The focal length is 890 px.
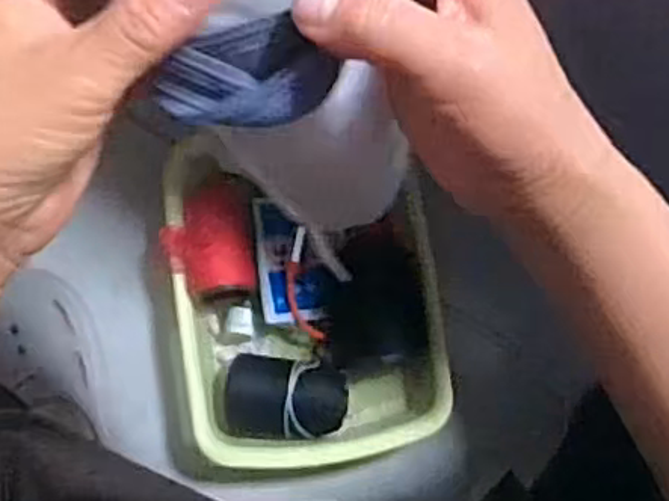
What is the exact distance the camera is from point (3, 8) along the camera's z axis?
268mm

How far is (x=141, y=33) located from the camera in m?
0.26

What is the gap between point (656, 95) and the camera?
1.559 feet

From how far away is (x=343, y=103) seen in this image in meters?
0.31

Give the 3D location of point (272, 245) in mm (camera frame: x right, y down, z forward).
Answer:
(-53, -5, 763)

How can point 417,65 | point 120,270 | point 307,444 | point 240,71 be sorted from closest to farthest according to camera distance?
point 417,65 → point 240,71 → point 307,444 → point 120,270

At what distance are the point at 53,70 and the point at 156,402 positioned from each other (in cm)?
60.0

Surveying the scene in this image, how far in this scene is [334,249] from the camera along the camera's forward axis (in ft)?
2.59

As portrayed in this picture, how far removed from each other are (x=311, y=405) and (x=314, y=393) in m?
0.01

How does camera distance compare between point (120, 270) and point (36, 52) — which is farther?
point (120, 270)

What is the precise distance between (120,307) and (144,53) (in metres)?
0.58

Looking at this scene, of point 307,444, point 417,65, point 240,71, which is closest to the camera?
point 417,65

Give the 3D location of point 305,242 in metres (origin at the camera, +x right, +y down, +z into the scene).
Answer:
(-0.025, -0.007, 0.780)

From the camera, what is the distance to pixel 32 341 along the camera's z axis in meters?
0.75

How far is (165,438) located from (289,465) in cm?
14.1

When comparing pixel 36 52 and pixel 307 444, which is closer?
pixel 36 52

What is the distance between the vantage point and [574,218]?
0.926ft

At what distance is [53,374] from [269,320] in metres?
0.18

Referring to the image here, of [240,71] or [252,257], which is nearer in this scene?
[240,71]

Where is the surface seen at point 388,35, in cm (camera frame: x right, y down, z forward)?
(1.5, -6.1, 25.1)

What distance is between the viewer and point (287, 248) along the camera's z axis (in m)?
0.77

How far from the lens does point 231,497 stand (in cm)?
79.1

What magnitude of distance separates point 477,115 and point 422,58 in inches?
0.96
